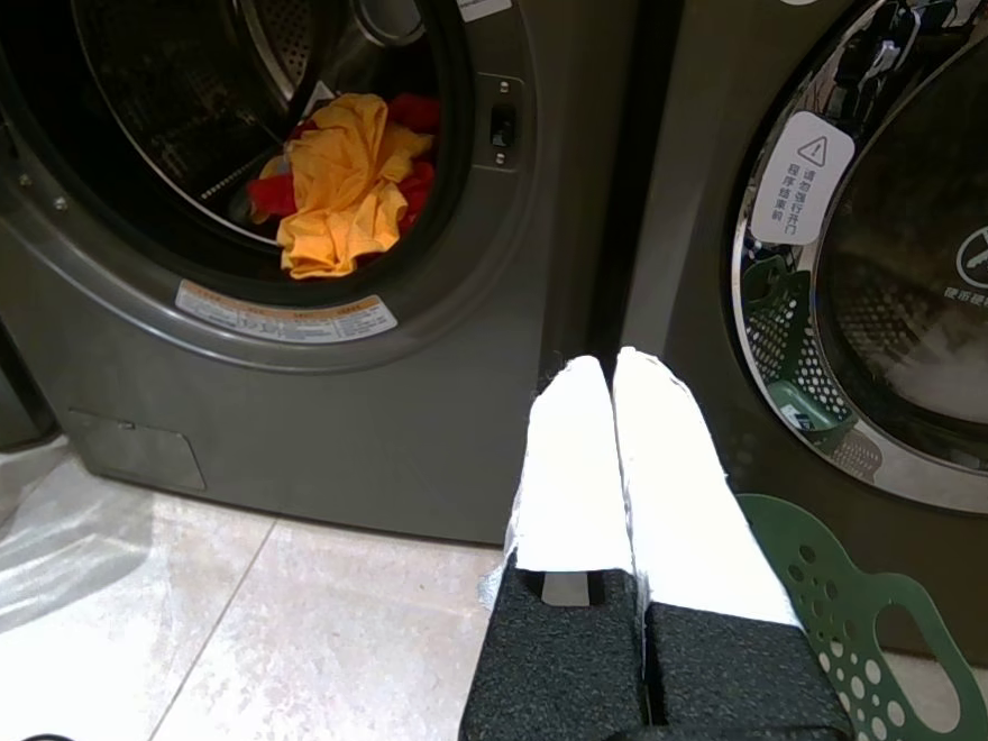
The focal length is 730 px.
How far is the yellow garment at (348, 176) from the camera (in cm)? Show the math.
Actual size ≈ 20.0 cm
Edges: (315, 276), (376, 96)
Apparent size = √((376 - 315)² + (276 - 96)²) = 190 px
Distance from the camera = focal length · actual size / apparent size = 730 · 20.0 / 190 = 76.8 cm
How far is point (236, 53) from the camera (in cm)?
108.2
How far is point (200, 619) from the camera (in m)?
0.877
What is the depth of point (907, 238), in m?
0.547
